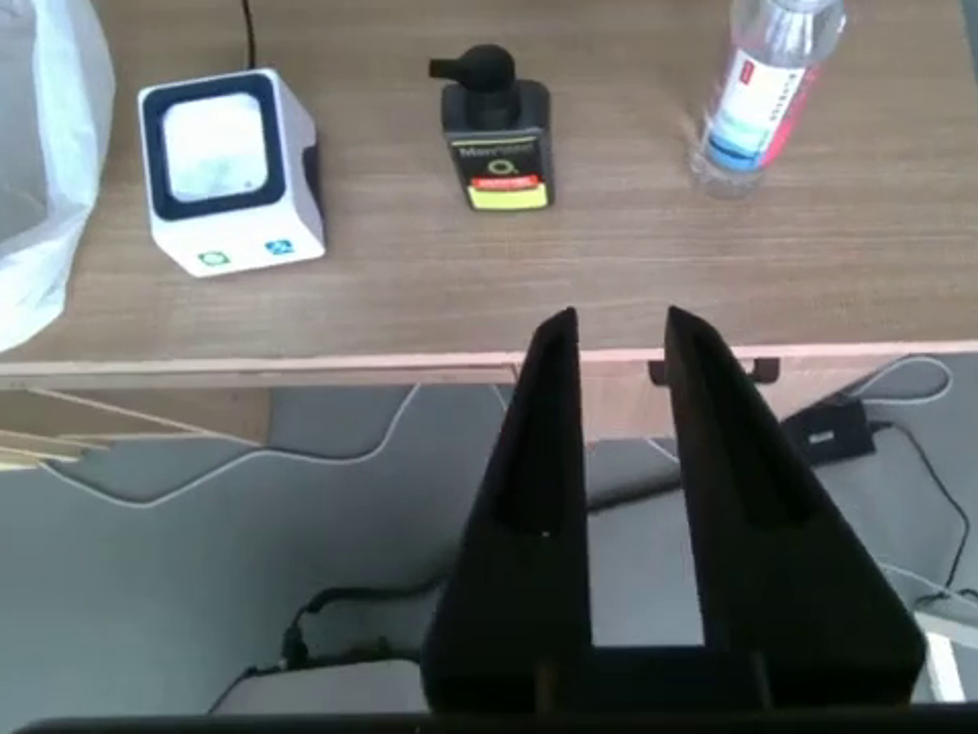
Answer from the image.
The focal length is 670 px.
Find the true width of the bottle at pixel <496, 102>. Tell me briefly.
Around 6.1 cm across.
Find the distance between the white shopping bag and the camera. Answer in a sentence.
It's roughly 50.7 cm from the lens.
Where along the depth axis is the bottle at pixel <496, 102>, counting from the camera? Tell me briefly.
Maybe 37.7 cm.
